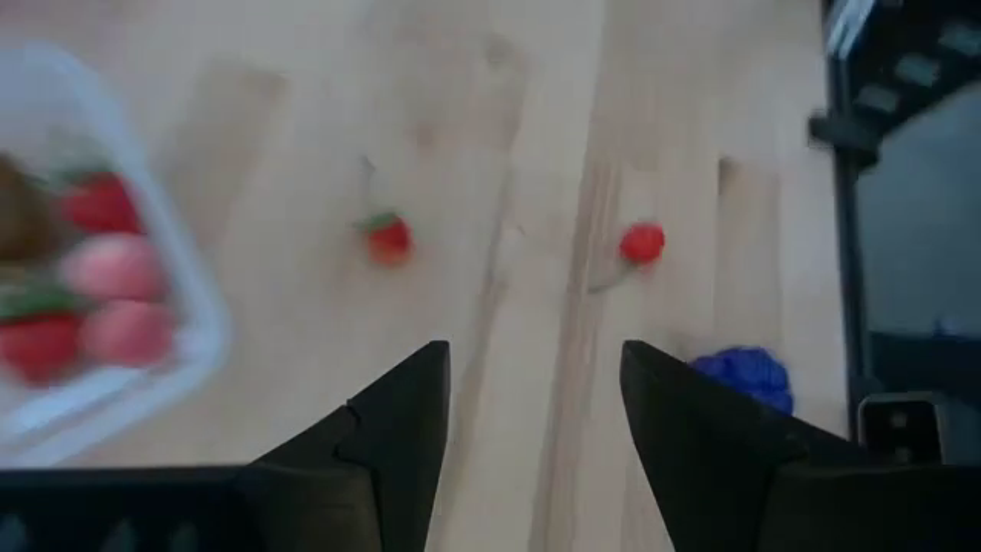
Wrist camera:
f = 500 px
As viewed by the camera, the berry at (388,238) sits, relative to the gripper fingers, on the left.
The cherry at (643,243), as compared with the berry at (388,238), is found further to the right in the image.
